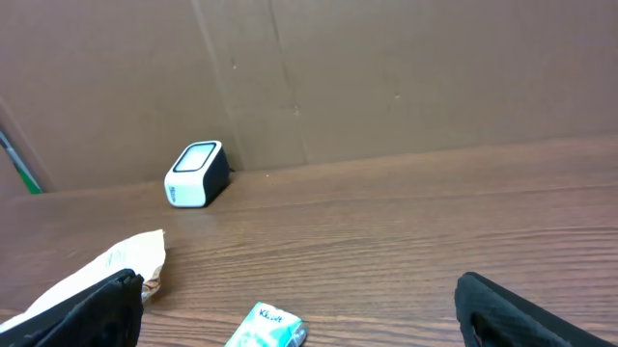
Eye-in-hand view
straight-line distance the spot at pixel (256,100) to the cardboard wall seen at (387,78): 0.257 metres
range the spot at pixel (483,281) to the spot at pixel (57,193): 1.052 metres
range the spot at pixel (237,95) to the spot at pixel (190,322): 0.434 metres
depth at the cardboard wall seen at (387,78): 0.556 metres
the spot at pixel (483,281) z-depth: 0.083 metres
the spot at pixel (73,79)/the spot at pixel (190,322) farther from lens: the spot at pixel (73,79)
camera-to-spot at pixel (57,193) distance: 0.844 metres
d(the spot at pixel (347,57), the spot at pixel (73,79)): 0.624 metres
